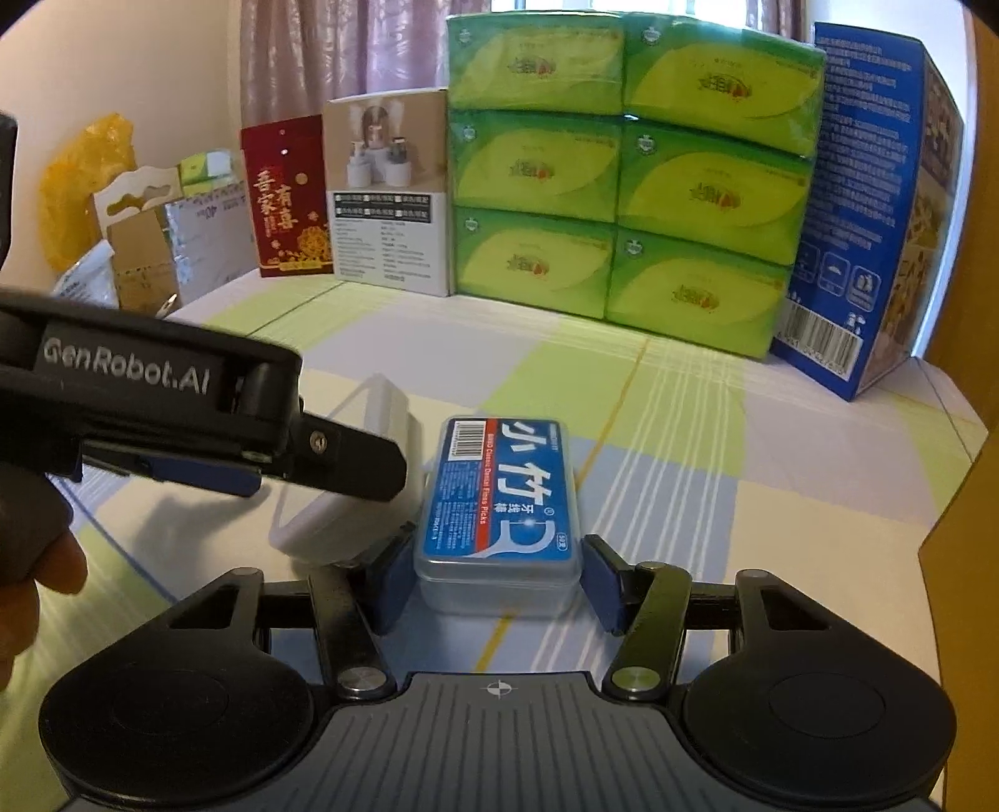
Give your best guess for how wide the blue label at pixel 501,497 is. Round it.
To grasp the blue label at pixel 501,497, the gripper must open about 2in.
I need to know which is nearer the camera, the blue milk carton box at pixel 837,277 or the blue label at pixel 501,497.
Of the blue milk carton box at pixel 837,277 and the blue label at pixel 501,497, the shallower in depth is the blue label.
What distance separates the cardboard box at pixel 386,142 from the camera? Round it.
The distance between the lens and the cardboard box at pixel 386,142 is 13in.
